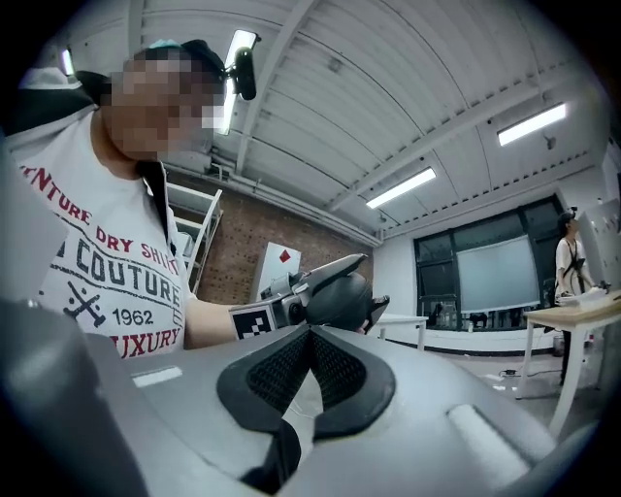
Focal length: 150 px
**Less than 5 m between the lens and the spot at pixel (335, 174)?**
yes

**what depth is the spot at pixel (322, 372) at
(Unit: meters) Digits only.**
0.09

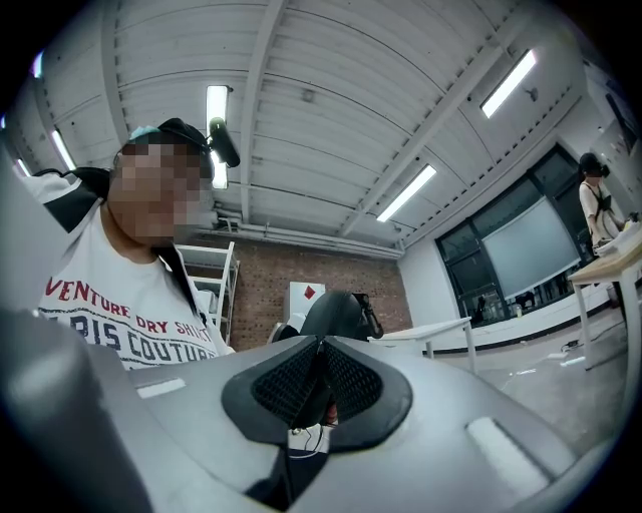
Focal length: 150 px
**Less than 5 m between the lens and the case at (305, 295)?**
yes

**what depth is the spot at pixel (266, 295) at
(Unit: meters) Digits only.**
2.61

